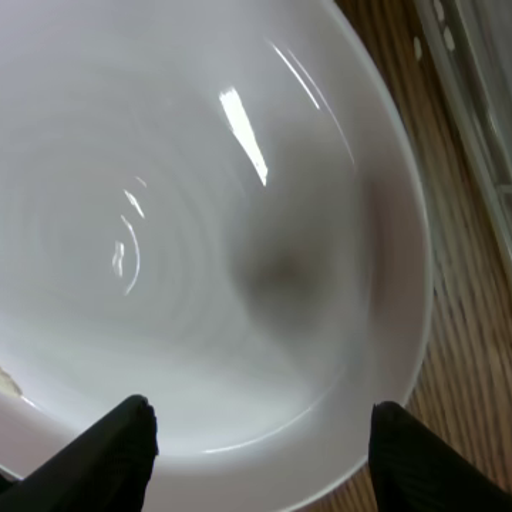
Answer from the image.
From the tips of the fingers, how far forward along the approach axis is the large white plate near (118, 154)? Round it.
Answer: About 3in along the axis.
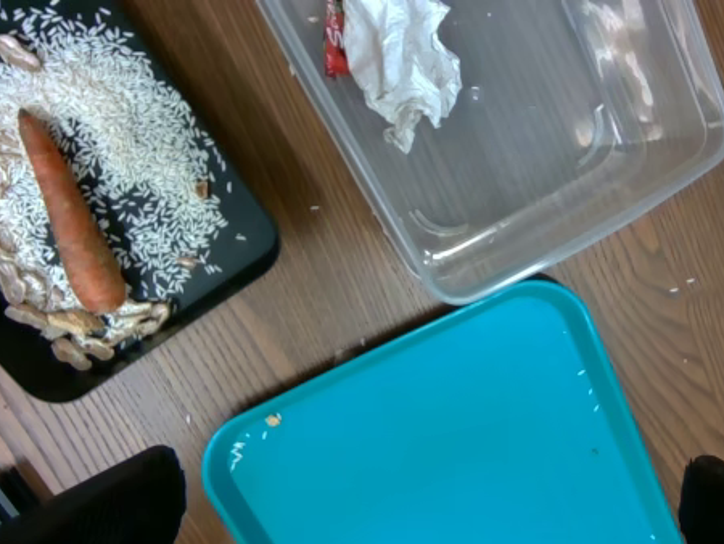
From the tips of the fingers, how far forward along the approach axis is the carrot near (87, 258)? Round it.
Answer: About 9in along the axis.
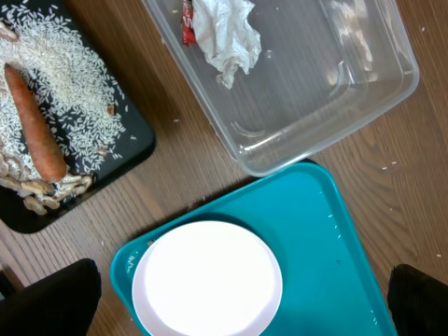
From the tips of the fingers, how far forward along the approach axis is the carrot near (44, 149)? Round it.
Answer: About 9in along the axis.
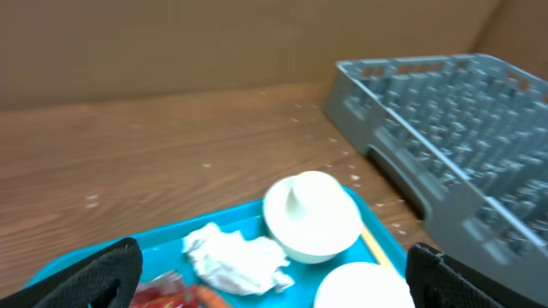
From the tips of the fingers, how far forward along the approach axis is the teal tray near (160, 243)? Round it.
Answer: About 7in along the axis.
